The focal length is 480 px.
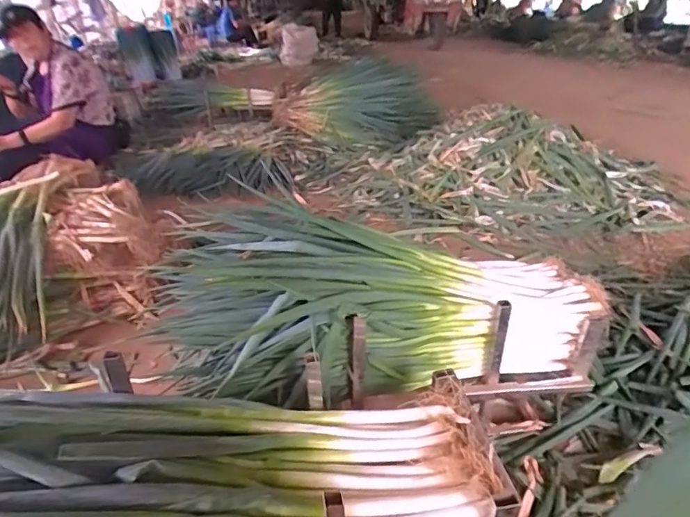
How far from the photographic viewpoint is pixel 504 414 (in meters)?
1.234

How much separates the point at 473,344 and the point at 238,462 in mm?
556

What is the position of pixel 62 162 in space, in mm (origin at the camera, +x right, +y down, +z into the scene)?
(-816, -277, 1394)

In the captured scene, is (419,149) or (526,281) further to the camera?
(419,149)

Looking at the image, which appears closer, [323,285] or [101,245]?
[323,285]

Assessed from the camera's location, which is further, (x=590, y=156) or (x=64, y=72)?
(x=590, y=156)

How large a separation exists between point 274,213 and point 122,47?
208.0 cm

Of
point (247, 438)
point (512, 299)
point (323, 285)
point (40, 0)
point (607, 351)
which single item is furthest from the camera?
point (40, 0)

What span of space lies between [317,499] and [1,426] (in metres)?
0.442

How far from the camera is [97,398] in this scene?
759 mm

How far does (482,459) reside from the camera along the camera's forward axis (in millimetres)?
764

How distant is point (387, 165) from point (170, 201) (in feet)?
3.639

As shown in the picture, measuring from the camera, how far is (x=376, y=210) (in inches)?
87.31

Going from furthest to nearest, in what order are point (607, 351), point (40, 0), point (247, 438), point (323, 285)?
1. point (40, 0)
2. point (607, 351)
3. point (323, 285)
4. point (247, 438)

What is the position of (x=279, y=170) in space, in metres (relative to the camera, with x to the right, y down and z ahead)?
(-0.316, -0.428, 2.343)

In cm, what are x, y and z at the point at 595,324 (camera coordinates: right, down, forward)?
(54.8, 14.4, 105.6)

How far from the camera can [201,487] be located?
650mm

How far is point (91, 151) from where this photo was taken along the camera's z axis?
1.647 metres

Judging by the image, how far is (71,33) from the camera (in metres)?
2.358

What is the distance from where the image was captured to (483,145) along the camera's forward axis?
7.393 ft

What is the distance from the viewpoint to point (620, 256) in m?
1.874

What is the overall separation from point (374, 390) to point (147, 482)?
0.517 meters

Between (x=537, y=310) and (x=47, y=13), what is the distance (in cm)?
248.2
